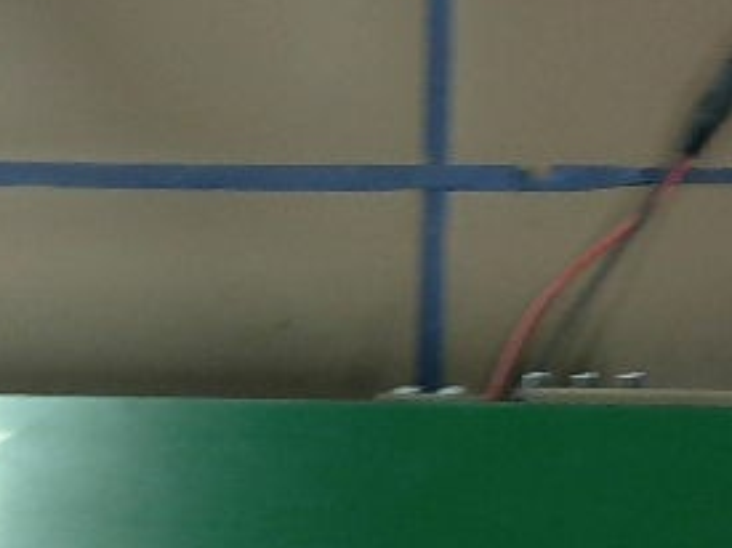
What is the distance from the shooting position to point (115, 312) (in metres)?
0.473

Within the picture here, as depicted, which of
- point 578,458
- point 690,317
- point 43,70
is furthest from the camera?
point 43,70

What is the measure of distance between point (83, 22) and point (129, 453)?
0.187m

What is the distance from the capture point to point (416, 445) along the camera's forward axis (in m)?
0.384

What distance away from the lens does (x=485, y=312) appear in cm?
45.9

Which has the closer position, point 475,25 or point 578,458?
point 578,458

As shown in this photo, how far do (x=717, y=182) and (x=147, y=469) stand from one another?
0.228m

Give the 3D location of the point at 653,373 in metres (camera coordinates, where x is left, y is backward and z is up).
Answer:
(-0.104, -0.450, -0.036)

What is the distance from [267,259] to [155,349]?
0.180 feet

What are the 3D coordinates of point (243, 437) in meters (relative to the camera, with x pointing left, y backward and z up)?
(0.039, -0.390, -0.052)

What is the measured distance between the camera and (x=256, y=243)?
1.547 feet

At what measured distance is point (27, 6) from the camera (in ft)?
1.620

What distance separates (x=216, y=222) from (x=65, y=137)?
0.070 metres

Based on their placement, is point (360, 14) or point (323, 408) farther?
point (360, 14)

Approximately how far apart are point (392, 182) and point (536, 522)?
0.150 metres

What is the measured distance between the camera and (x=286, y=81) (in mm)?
479

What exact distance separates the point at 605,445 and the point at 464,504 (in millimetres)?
47

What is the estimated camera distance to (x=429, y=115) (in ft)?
1.548

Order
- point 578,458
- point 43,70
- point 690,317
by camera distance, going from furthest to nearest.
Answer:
point 43,70 → point 690,317 → point 578,458

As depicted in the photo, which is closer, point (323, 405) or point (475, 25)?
point (323, 405)

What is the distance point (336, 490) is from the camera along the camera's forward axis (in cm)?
38.5

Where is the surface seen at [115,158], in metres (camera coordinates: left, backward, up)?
(0.097, -0.482, 0.045)

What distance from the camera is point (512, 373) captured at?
0.455m
